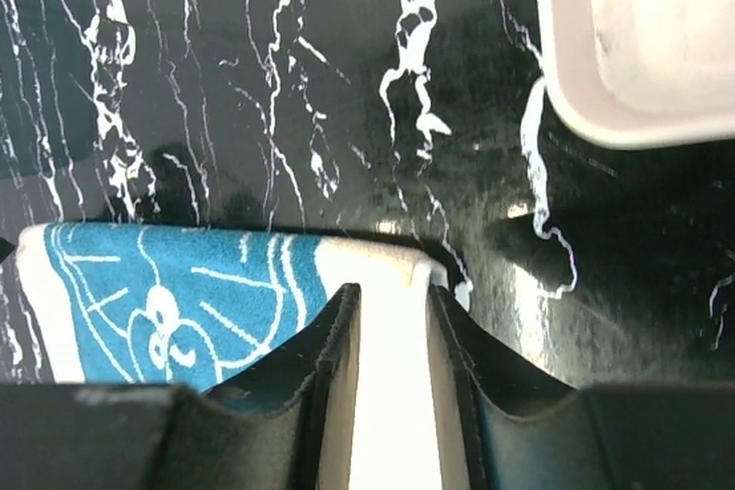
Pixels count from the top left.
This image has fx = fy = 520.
For alignment with the towel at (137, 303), what lateral step should the arm take? Reply in plain English. -> To line the gripper up with the towel, it needs to move 15.1 cm to the left.
Checking: how far is the towel from my camera right now? Reply in plain English. -> Along the camera's viewing axis, the towel is 30.3 cm out.
